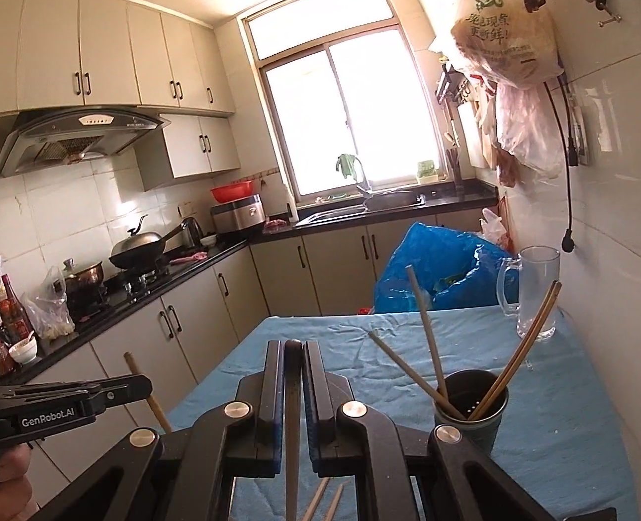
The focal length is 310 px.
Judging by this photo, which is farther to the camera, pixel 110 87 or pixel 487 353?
pixel 110 87

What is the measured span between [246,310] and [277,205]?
2.978 feet

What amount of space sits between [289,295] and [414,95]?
1593 millimetres

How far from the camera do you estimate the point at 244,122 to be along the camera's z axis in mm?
2141

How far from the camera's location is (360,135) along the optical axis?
2038 millimetres

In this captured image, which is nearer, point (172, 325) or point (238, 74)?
point (172, 325)

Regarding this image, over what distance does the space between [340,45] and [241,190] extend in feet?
4.37

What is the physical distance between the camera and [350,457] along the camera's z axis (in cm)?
6.6

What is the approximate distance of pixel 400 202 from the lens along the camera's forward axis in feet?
5.42

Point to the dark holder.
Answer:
[472,415]

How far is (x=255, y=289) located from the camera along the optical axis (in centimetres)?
183.9

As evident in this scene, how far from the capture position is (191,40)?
5.432 ft

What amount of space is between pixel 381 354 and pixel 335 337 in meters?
0.12

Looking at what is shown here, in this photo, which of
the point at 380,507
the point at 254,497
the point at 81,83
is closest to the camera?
the point at 380,507

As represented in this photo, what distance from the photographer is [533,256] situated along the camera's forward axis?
17.35 inches

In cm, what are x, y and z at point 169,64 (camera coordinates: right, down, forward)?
(-91.0, -125.9, 145.9)

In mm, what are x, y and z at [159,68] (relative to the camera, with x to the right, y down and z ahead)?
(-930, -1181, 1389)

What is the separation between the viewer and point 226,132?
2.13 metres
